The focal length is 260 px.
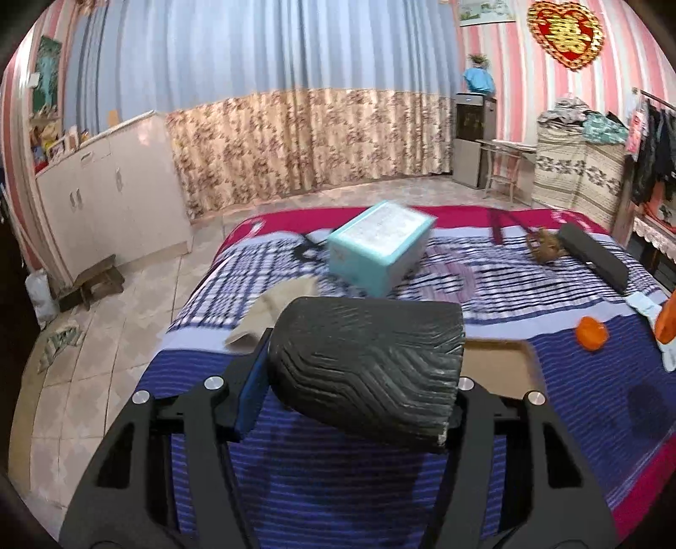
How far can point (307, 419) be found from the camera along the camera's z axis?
14.6 cm

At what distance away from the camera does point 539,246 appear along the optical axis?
0.841 feet

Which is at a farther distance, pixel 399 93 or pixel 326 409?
pixel 399 93

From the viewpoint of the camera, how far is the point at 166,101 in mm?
1366

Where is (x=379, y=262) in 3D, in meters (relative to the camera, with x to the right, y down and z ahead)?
(0.036, -0.006, 0.221)

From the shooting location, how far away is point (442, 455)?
120 millimetres

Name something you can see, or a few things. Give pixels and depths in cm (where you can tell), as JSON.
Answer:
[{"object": "orange lid", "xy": [592, 333]}, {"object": "dark grey ridged block", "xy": [367, 362], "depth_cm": 8.0}, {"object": "teal box", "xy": [380, 245], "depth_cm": 23.6}, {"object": "beige cloth", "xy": [275, 308]}]

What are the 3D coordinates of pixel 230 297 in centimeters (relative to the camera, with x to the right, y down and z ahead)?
(-10.7, 2.8, 24.5)

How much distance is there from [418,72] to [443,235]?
2.658 meters

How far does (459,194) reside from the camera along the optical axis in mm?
2171

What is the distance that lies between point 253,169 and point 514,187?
2442 millimetres

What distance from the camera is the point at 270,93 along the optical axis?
1701mm

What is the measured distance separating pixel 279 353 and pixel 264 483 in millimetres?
97

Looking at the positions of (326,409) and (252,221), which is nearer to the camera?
(326,409)

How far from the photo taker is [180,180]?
1708 mm

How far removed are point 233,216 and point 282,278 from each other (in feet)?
6.221

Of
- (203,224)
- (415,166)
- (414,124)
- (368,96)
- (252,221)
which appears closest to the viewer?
(252,221)

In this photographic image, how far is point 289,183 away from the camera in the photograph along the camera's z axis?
217.4cm
